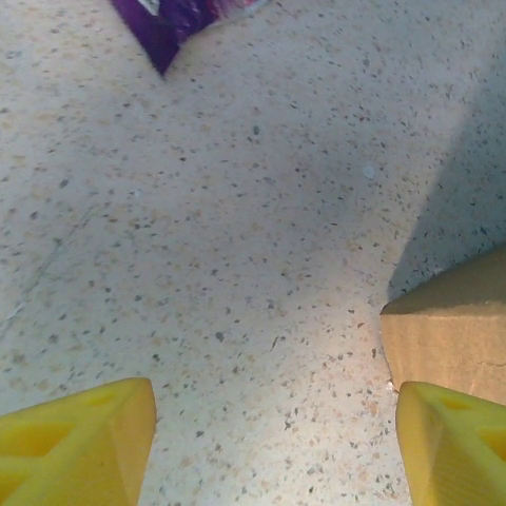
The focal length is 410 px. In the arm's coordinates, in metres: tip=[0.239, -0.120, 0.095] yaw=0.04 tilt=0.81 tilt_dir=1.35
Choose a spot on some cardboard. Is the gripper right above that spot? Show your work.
Cardboard: pixel (505, 329)
Going straight down, the gripper lands at: (224, 392)
Error right in the picture ≈ 0.067 m
Error up in the picture ≈ 0.019 m
Picture right, in the arm's axes = (cos(yaw), sin(yaw)) = (cos(0.04), sin(0.04)) = (0.999, 0.040)
Picture up, in the arm's axes = (-sin(yaw), cos(yaw)) = (-0.040, 0.999)
Move = error right × picture right + error up × picture up = 0.067 × (0.999, 0.040) + 0.019 × (-0.040, 0.999) = (0.066, 0.022) m
Goal = tip + move = (0.239, -0.120) + (0.066, 0.022) = (0.305, -0.098) m
Length of the move = √(0.066² + 0.022²) = 0.070 m
Lined up (within 0.02 m)? 0.070 ≥ 0.02, so no
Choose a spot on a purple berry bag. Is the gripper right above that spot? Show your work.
Purple berry bag: pixel (160, 23)
Going straight down, the gripper lands at: (224, 392)
Error right in the picture ≈ -0.039 m
Error up in the picture ≈ 0.166 m
Picture right, in the arm's axes = (cos(yaw), sin(yaw)) = (cos(0.04), sin(0.04)) = (0.999, 0.040)
Picture up, in the arm's axes = (-sin(yaw), cos(yaw)) = (-0.040, 0.999)
Move = error right × picture right + error up × picture up = -0.039 × (0.999, 0.040) + 0.166 × (-0.040, 0.999) = (-0.046, 0.164) m
Goal = tip + move = (0.239, -0.120) + (-0.046, 0.164) = (0.193, 0.044) m
Length of the move = √((-0.046)² + 0.164²) = 0.170 m
Lined up (within 0.02 m)? 0.170 ≥ 0.02, so no
